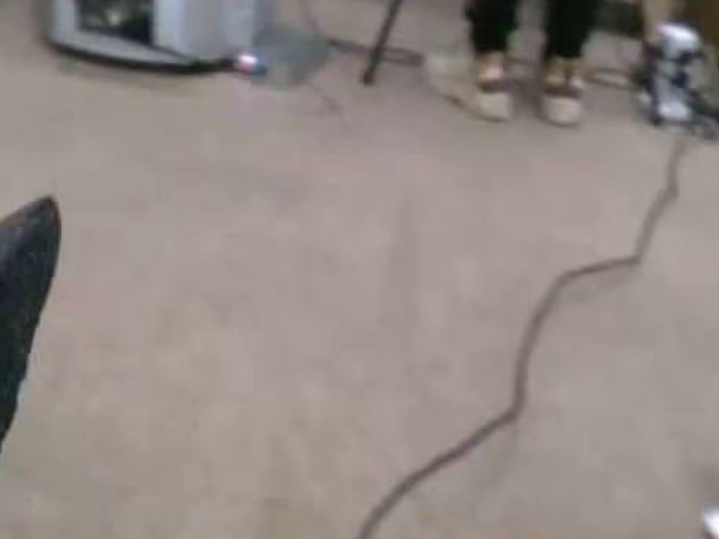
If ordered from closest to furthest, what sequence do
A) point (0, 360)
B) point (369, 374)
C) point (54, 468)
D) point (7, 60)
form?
point (0, 360) → point (54, 468) → point (369, 374) → point (7, 60)

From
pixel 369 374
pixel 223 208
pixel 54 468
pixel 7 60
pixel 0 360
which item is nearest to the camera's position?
pixel 0 360

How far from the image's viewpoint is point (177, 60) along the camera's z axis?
1684 mm

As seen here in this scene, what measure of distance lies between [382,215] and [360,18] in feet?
3.411

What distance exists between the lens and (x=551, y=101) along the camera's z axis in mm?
1801

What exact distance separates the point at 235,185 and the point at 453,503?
63.6cm

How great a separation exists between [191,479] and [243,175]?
615mm

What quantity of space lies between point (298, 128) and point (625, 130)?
794 mm

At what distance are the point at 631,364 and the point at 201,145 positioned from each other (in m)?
0.787

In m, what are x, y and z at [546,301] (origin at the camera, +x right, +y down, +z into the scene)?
(0.284, 0.036, 1.187)

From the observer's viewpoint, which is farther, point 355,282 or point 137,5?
point 137,5

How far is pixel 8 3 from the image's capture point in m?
1.887

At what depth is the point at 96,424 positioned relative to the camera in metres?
0.839

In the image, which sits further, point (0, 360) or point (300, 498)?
point (300, 498)

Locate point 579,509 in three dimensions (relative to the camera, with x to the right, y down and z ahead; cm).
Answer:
(24.2, 19.8, 86.7)

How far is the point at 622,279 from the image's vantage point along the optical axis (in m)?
1.274

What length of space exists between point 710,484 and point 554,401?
19.0 cm

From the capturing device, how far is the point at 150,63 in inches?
66.71

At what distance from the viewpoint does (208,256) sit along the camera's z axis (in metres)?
1.132

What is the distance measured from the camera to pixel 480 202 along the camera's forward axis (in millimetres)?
1412

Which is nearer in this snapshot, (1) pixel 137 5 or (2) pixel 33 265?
(2) pixel 33 265

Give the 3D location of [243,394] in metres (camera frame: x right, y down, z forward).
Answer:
(-0.137, 0.110, 0.914)

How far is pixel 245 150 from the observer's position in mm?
1420
